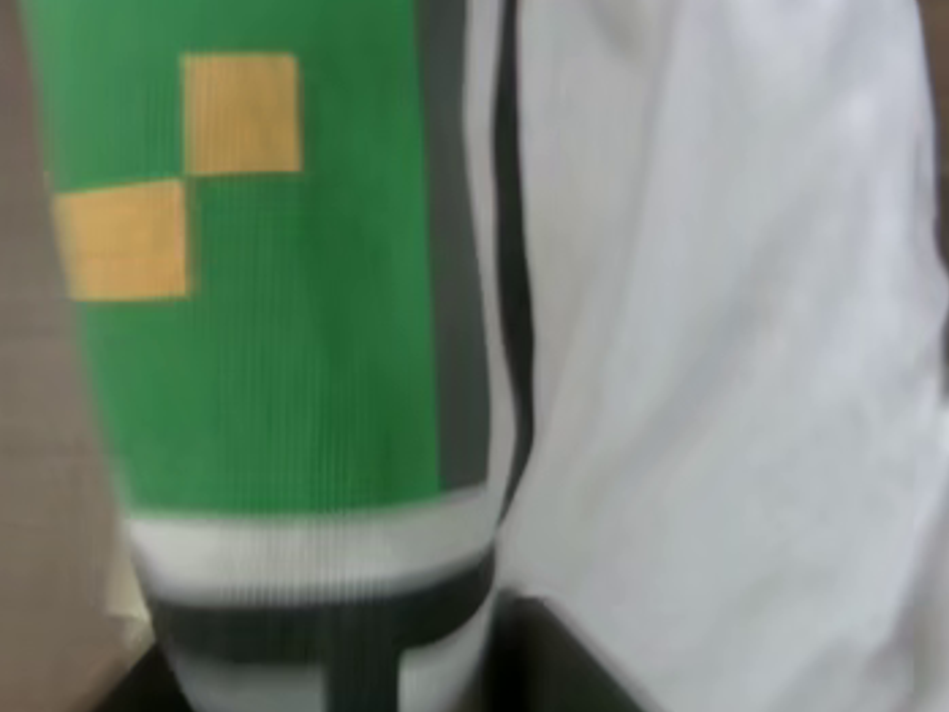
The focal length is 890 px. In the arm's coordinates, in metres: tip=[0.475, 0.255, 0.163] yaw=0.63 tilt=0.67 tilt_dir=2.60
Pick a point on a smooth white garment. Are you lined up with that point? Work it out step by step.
Smooth white garment: at (836, 542)
Going straight down, the gripper lands at: (381, 632)
Offset right in the image ≈ 0.071 m
Offset up in the image ≈ 0.000 m
Image right, in the arm's axes = (cos(yaw), sin(yaw)) = (cos(0.63), sin(0.63)) = (0.808, 0.589)
Image up, in the arm's axes = (-sin(yaw), cos(yaw)) = (-0.589, 0.808)
Move = offset right × image right + offset up × image up = 0.071 × (0.808, 0.589) + 0.000 × (-0.589, 0.808) = (0.057, 0.042) m
Goal = tip + move = (0.475, 0.255) + (0.057, 0.042) = (0.532, 0.297) m
Length of the move = √(0.057² + 0.042²) = 0.071 m
Lined up (within 0.02 m)? 0.071 ≥ 0.02, so no
